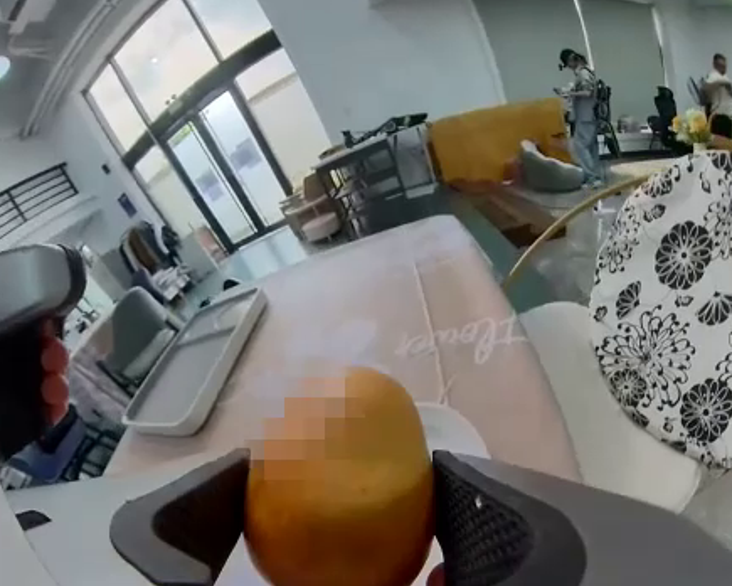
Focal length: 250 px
Which is at less depth: the spot @ (463,428) or the spot at pixel (413,138)? The spot @ (463,428)
Find the real distance, not the image one, between the spot at pixel (127,174) and the spot @ (463,428). A rough figure will do. Write numbers in words. Five thousand six hundred fourteen millimetres
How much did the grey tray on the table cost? I can't tell the tray's price from the photo.
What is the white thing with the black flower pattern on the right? It looks like a chair back with a floral-patterned cover.
is the spot at pixel (517,428) further away than 90 millimetres from cam Yes
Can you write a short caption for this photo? A gripper holds a rounded orange object over a table in a bright room with people in the background.
